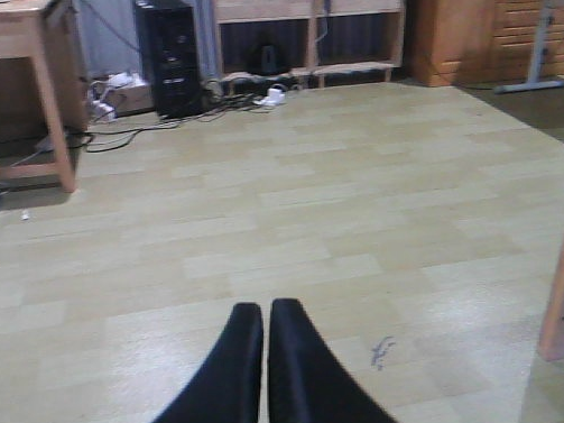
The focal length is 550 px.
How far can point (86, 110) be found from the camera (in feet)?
10.123

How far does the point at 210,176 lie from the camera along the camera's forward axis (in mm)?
2449

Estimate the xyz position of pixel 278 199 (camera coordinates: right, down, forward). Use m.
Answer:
(-0.013, -0.049, 2.236)

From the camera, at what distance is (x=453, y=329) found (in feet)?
4.970

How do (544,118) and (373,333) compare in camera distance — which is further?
(544,118)

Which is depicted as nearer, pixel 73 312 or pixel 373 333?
pixel 373 333

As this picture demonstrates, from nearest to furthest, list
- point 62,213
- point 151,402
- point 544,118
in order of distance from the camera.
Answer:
point 151,402, point 62,213, point 544,118

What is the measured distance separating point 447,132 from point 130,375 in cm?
207.6

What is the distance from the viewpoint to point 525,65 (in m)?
3.640

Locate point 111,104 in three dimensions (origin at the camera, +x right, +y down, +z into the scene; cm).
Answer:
(-98.3, -61.5, 316.6)

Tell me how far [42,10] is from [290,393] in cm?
226.0

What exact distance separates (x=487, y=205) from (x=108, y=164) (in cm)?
167.9

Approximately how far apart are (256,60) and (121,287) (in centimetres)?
221.5

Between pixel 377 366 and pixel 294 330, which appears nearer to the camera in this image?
pixel 294 330

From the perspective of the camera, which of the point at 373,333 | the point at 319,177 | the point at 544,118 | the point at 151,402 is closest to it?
the point at 151,402

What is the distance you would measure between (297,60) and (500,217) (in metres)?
2.054

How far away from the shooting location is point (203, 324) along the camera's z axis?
61.11 inches

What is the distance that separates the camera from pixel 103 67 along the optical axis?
3.515m

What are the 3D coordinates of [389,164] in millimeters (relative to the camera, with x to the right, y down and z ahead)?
(487, -213, 2515)

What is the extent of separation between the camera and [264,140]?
2.825 m

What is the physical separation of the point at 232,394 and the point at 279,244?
72.53 inches

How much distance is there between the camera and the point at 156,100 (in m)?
3.133

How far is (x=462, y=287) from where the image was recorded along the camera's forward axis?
5.519 ft
